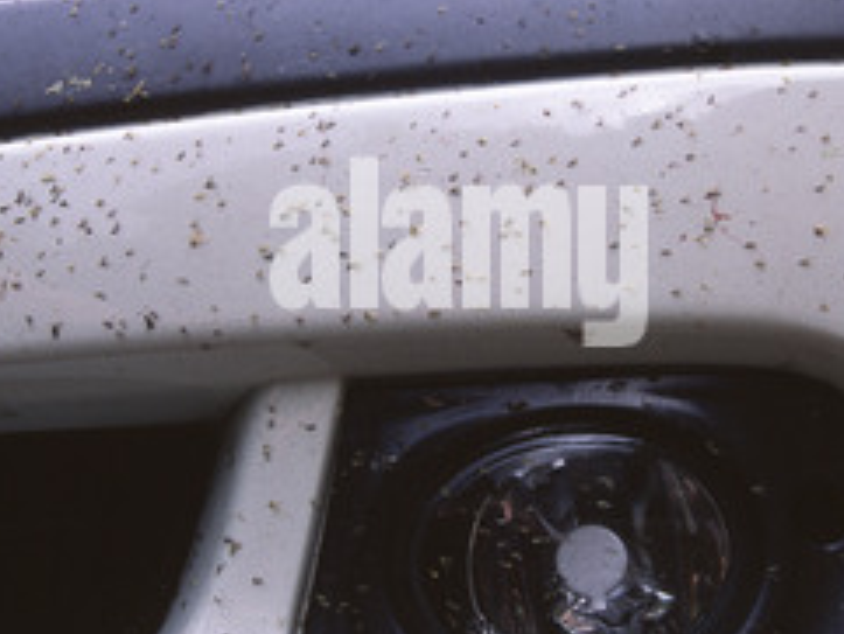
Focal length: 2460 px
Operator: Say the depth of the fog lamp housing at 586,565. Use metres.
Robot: The camera is separated from the fog lamp housing at 586,565 by 0.81 metres.
